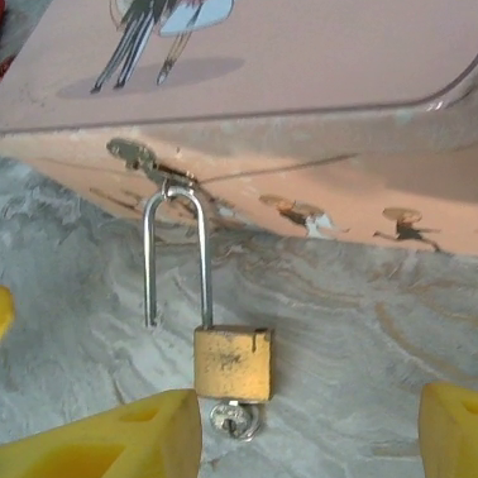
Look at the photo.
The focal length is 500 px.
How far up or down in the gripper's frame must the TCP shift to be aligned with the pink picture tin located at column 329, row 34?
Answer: 0.062 meters up.
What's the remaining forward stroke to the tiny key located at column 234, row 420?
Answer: 0.071 meters.
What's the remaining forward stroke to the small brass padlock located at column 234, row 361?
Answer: 0.073 meters.
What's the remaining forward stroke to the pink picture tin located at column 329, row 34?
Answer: 0.071 meters.
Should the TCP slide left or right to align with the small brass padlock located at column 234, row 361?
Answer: Left.
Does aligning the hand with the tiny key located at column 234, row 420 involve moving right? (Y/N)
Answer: N.
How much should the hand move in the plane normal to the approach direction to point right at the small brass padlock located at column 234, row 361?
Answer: 0.027 meters left, then 0.051 meters down.
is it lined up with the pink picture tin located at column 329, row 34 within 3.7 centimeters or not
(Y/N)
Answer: N.
